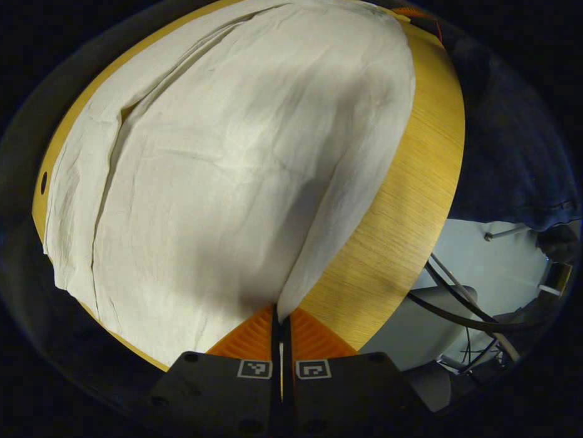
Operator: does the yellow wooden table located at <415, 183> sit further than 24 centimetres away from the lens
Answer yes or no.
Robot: No.
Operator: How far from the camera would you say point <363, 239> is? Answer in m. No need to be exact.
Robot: The depth of point <363, 239> is 0.12 metres.
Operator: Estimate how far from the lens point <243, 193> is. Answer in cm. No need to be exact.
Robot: Point <243, 193> lies at roughly 12 centimetres from the camera.
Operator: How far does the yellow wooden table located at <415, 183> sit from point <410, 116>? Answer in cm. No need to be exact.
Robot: The real-world distance between point <410, 116> and the yellow wooden table located at <415, 183> is approximately 6 centimetres.
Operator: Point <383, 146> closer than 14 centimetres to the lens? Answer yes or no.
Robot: Yes.
